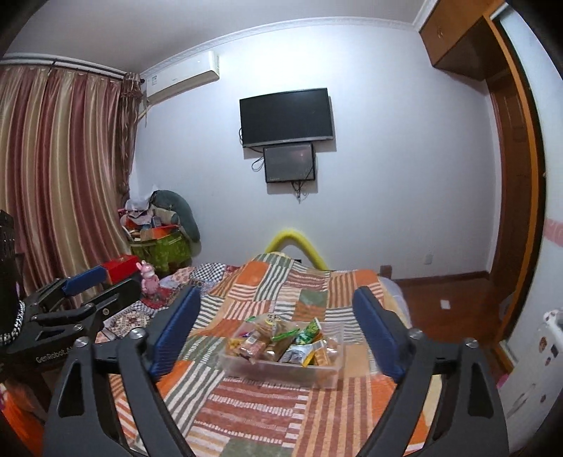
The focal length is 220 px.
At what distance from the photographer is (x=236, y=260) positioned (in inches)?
77.99

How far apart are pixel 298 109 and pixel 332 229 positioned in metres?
0.994

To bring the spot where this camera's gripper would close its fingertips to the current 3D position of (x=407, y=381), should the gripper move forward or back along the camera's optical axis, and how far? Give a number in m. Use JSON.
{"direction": "back", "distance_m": 0.079}

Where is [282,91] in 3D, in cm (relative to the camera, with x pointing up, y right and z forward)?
(117.3, 6.1, 151.5)

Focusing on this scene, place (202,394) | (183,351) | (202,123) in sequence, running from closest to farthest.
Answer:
(202,394) → (183,351) → (202,123)

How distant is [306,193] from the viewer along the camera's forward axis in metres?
1.693

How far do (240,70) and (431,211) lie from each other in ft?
6.795

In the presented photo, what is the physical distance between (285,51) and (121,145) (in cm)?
183.5

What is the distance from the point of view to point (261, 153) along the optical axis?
169.0 centimetres

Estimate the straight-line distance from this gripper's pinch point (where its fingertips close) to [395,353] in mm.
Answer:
78

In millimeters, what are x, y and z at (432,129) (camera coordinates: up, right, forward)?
(865, 1317, 1300)

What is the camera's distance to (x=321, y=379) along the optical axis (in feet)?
1.122

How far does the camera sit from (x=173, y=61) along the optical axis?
60.79 inches

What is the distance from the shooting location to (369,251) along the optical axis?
169.7 centimetres

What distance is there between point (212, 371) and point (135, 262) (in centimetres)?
100.8

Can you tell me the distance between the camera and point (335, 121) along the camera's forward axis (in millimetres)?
1493

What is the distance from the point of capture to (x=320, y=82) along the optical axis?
1.426 meters

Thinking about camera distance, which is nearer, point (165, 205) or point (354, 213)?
point (354, 213)

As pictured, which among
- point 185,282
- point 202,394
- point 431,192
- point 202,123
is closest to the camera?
point 202,394

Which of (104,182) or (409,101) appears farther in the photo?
(104,182)

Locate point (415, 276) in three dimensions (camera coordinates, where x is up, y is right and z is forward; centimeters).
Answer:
(-39.4, 127.8, 165.3)

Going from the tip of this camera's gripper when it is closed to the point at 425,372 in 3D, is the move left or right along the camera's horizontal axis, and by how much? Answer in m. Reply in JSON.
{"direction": "right", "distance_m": 0.054}

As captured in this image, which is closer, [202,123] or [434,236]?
[434,236]

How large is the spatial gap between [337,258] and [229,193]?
1.073m

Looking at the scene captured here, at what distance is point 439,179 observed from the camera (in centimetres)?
139.4

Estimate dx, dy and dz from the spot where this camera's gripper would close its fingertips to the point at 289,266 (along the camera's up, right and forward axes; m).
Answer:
(-0.129, 0.072, 0.939)

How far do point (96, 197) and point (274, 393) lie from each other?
2007 mm
